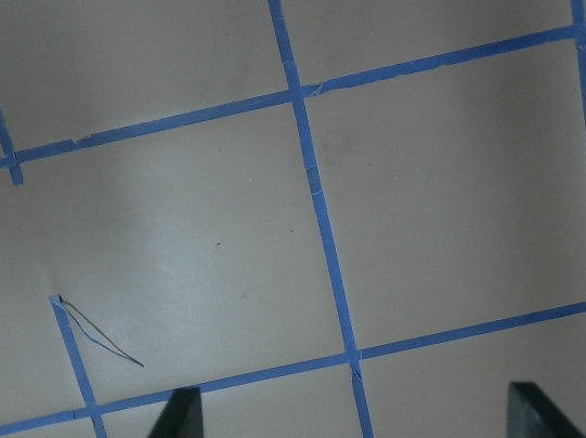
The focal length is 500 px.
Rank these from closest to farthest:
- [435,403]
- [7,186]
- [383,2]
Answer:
[383,2] < [7,186] < [435,403]

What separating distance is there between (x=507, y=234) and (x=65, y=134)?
0.39 m

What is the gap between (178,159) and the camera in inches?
16.88

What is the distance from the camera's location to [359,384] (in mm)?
466

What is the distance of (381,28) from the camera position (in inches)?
15.91

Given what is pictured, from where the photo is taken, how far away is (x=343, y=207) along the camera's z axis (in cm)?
43.3

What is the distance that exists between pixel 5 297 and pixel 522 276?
0.46 m

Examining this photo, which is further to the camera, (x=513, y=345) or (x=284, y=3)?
(x=513, y=345)

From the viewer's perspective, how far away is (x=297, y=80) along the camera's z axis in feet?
1.36

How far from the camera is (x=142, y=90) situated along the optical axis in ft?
1.37

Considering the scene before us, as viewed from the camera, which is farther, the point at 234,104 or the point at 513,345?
the point at 513,345

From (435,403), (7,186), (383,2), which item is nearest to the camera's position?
(383,2)

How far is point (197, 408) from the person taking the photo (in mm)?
141

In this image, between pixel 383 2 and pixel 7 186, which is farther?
pixel 7 186

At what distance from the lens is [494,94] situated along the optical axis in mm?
412

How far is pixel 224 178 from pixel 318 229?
9.2 cm

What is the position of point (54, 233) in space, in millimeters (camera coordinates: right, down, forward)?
(-205, 12, 444)

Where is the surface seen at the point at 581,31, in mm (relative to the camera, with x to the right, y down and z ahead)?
(235, -153, 400)

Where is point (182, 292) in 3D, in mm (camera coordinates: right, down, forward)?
(-98, 65, 451)

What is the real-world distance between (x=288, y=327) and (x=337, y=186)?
135 mm

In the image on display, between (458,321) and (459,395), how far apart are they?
0.07 m

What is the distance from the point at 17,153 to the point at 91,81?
88 millimetres

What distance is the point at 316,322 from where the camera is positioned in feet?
1.49
